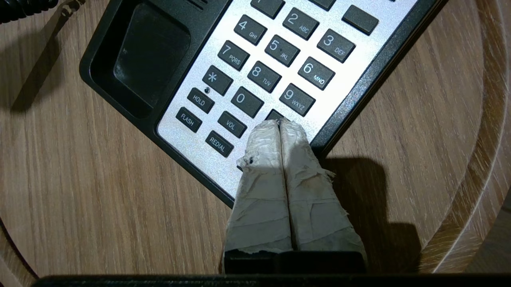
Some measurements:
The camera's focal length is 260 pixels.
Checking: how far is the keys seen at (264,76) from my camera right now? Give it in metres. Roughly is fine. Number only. 0.12
